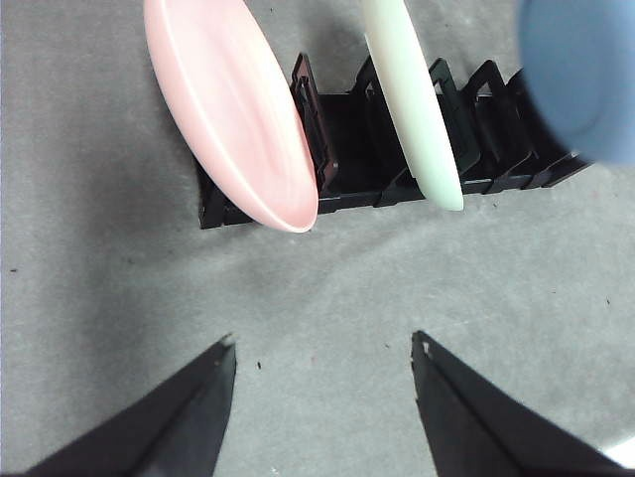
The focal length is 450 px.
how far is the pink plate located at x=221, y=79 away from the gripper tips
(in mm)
255
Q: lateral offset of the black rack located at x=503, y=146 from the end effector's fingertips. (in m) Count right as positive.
0.181
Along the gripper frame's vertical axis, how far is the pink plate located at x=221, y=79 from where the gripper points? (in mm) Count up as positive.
65
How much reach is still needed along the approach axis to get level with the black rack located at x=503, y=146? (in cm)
36.1
